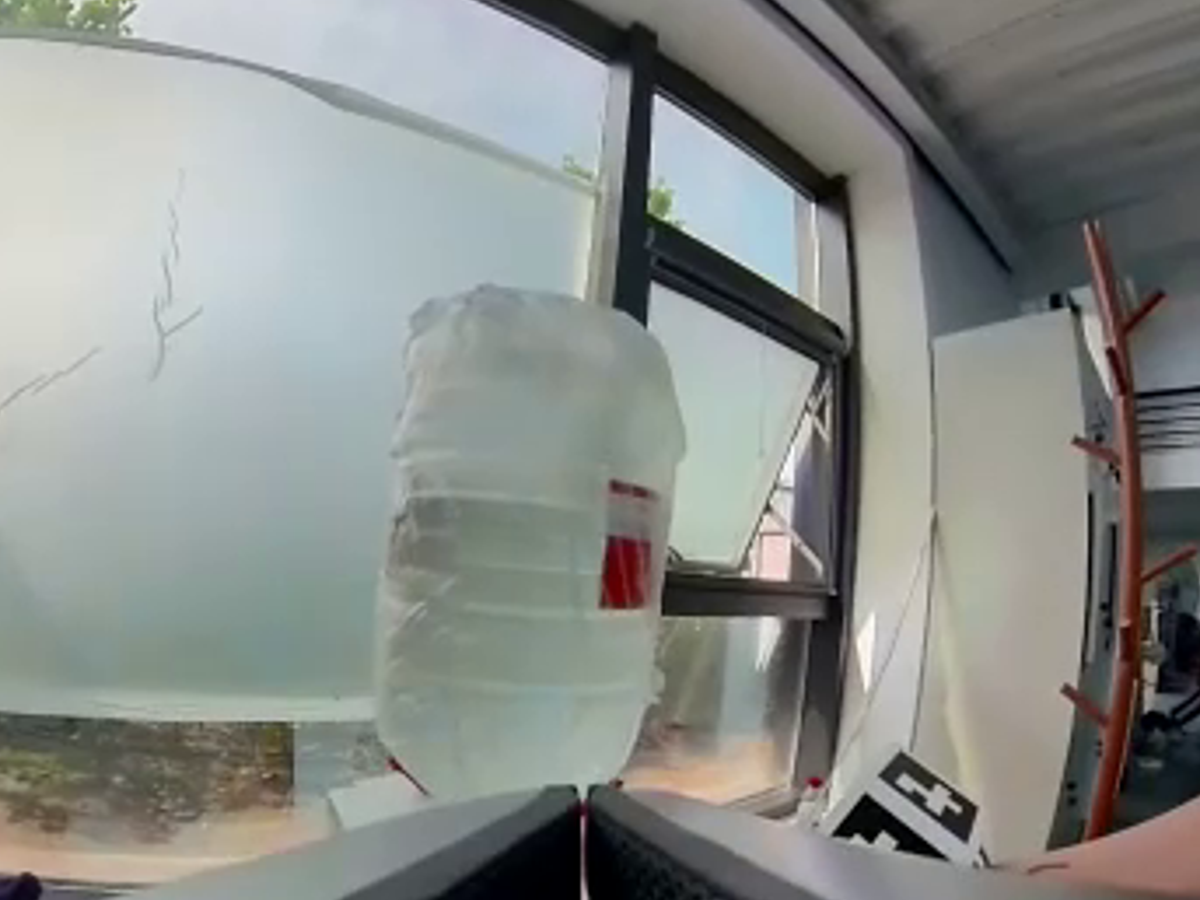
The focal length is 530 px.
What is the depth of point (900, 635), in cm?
134.5
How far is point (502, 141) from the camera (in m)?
1.047
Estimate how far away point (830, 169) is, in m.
1.569
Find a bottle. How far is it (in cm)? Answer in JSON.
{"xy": [540, 435], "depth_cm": 39.2}
